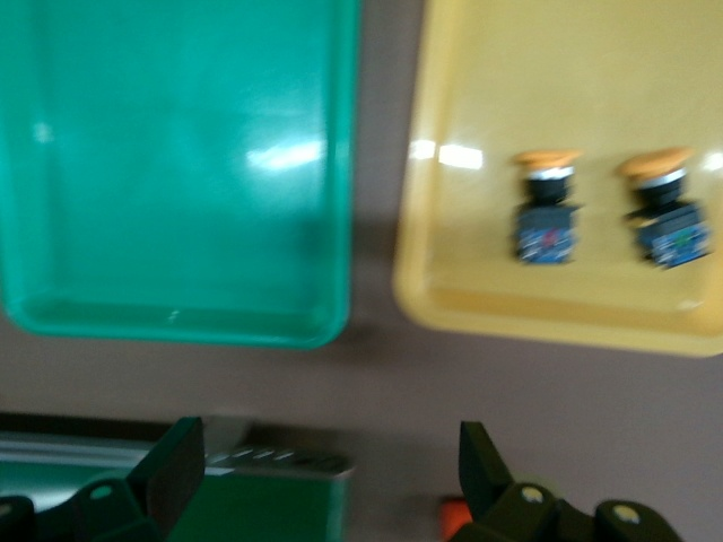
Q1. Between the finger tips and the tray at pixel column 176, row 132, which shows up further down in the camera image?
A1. the finger tips

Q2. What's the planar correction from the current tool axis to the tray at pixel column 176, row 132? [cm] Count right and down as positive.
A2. (-12.5, -14.3)

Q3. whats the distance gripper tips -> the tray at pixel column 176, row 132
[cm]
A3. 25.7

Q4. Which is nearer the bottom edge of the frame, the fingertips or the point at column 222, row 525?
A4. the point at column 222, row 525

